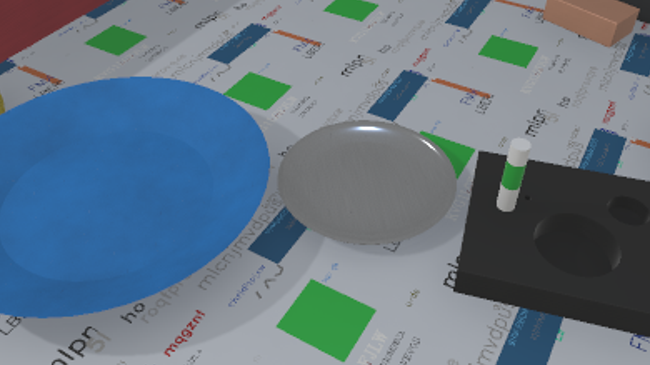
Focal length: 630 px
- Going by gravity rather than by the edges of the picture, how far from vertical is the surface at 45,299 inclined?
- approx. 60 deg
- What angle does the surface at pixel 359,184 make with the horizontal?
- approx. 0 deg
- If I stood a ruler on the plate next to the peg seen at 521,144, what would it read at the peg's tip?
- approx. 6 centimetres
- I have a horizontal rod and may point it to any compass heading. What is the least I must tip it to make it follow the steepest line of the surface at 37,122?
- approx. 30 deg
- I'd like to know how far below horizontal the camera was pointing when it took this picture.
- approx. 44 deg
